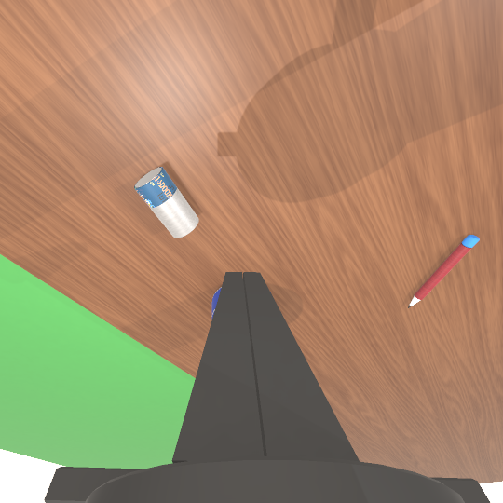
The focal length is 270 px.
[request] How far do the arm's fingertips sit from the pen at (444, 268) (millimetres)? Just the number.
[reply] 253
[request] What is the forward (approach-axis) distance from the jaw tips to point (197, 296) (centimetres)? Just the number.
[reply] 12.3
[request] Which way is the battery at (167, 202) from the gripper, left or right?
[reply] left
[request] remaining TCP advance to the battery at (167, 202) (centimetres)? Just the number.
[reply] 9.1
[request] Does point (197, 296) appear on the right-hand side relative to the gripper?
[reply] No.
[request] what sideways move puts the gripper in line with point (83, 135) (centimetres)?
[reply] left by 10.7
